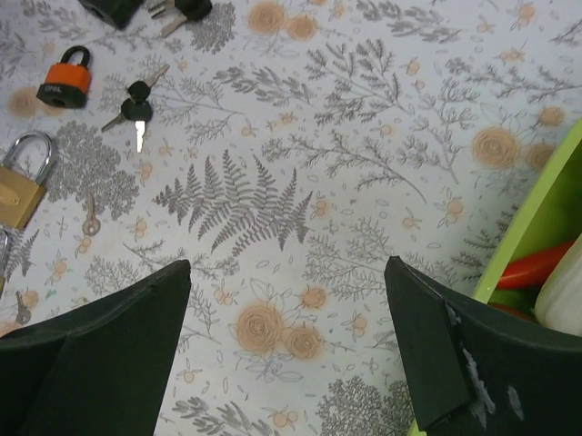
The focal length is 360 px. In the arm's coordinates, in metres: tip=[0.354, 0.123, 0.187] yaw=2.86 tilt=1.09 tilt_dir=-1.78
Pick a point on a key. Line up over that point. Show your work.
Key: pixel (92, 226)
Going straight down, the gripper lands at: (318, 284)
Gap right in the image ~ -0.227 m
Gap up in the image ~ 0.059 m
Image right, in the arm's axes = (cos(yaw), sin(yaw)) = (cos(2.86), sin(2.86)) = (-0.961, 0.278)
Image up, in the arm's axes = (-sin(yaw), cos(yaw)) = (-0.278, -0.961)
Move = gap right * image right + gap up * image up = -0.227 * (-0.961, 0.278) + 0.059 * (-0.278, -0.961) = (0.202, -0.120) m
Goal = tip + move = (0.354, 0.123) + (0.202, -0.120) = (0.556, 0.003) m
Length of the move = sqrt(0.202**2 + (-0.120)**2) = 0.235 m
Lined up before the move (within 0.02 m)? 0.235 >= 0.02, so no
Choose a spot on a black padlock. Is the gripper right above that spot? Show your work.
Black padlock: pixel (118, 18)
Going straight down, the gripper lands at: (318, 284)
Gap right in the image ~ -0.209 m
Gap up in the image ~ 0.283 m
Image right, in the arm's axes = (cos(yaw), sin(yaw)) = (cos(2.86), sin(2.86)) = (-0.961, 0.278)
Image up, in the arm's axes = (-sin(yaw), cos(yaw)) = (-0.278, -0.961)
Move = gap right * image right + gap up * image up = -0.209 * (-0.961, 0.278) + 0.283 * (-0.278, -0.961) = (0.122, -0.330) m
Goal = tip + move = (0.354, 0.123) + (0.122, -0.330) = (0.476, -0.207) m
Length of the move = sqrt(0.122**2 + (-0.330)**2) = 0.352 m
Lined up (within 0.02 m)? 0.352 >= 0.02, so no
